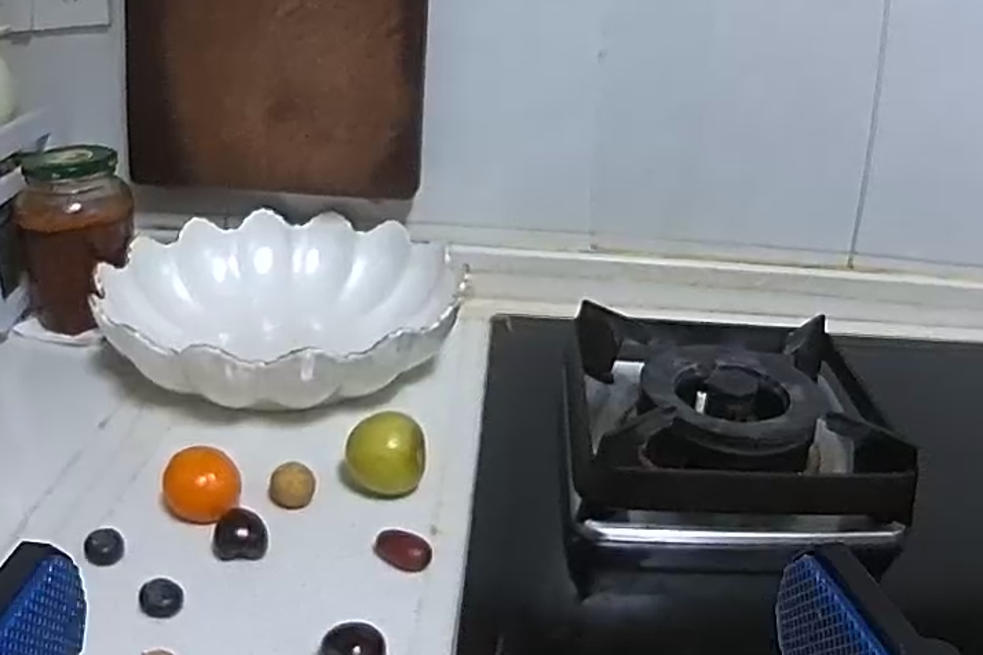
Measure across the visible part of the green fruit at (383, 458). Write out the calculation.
Real span ≈ 5.1 cm
Edge pixels: (383, 410), (383, 498)
Apparent span = 498 − 410 = 88 px
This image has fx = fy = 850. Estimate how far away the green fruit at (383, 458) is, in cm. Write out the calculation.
Distance from the camera = focal length × real span ÷ apparent span = 850 × 5.1 ÷ 88 = 49.3 cm
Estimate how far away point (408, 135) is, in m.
0.70
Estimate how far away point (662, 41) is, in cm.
68.4
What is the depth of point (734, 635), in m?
0.38
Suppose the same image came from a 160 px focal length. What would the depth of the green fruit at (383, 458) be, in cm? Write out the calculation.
Distance from the camera = focal length × real span ÷ apparent span = 160 × 5.1 ÷ 88 = 9.3 cm
